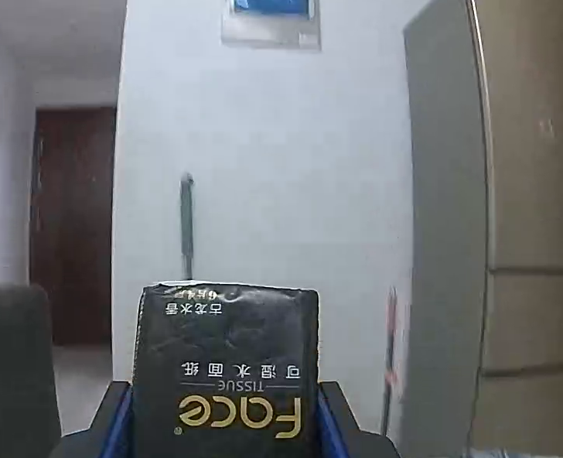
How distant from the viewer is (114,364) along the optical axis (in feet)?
4.444

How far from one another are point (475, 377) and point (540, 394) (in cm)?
20.3

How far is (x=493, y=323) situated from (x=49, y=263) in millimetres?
3757

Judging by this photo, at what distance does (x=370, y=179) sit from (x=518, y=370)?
75.6 centimetres

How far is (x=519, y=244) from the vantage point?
1.050 metres

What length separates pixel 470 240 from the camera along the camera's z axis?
3.781 ft

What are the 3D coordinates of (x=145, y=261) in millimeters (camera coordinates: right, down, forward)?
(-410, 94, 1390)

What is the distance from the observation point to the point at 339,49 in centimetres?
151.6

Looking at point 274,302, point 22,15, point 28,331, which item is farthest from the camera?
point 22,15

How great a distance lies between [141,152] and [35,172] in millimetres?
2996

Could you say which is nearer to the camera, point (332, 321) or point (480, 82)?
point (480, 82)

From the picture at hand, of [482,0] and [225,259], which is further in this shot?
[225,259]

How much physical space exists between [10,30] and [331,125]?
262.1 centimetres

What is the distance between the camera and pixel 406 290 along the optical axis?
1.530m

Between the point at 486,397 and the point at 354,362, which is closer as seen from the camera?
the point at 486,397

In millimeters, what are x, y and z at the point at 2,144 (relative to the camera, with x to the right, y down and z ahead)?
(-2103, -695, 3154)

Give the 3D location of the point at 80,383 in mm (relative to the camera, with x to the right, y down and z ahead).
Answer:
(-1403, 1076, 2997)

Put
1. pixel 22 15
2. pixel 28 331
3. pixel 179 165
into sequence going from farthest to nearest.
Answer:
pixel 22 15 > pixel 179 165 > pixel 28 331

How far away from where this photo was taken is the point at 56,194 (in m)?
3.846

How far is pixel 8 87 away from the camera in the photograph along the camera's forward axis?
316.7 centimetres

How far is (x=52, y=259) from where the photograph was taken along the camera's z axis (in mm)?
3815

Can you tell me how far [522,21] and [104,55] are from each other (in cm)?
322.5

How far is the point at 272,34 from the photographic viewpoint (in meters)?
1.480
